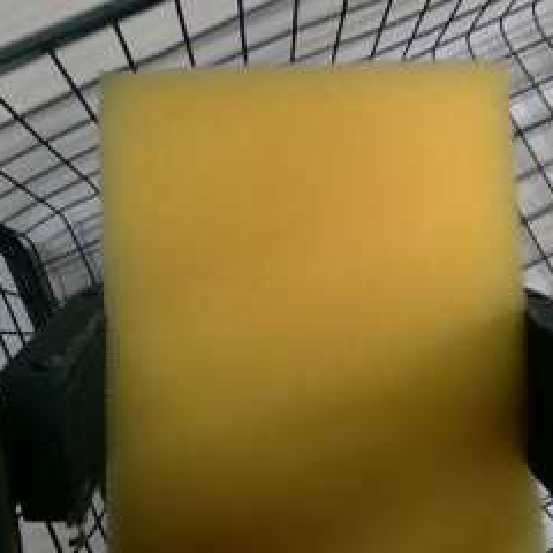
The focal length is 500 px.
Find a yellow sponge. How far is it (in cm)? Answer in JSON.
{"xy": [312, 270], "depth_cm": 7.1}
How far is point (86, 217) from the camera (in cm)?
15.9
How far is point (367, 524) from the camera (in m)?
0.070
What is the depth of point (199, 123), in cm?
7.2
